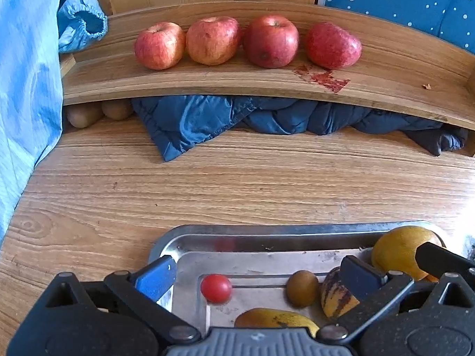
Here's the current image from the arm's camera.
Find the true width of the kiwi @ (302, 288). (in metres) 0.028
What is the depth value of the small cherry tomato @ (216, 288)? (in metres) 0.194
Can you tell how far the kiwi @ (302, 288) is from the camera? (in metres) 0.193
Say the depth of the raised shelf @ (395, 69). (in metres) 0.308
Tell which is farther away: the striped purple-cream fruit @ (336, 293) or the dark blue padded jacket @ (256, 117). dark blue padded jacket
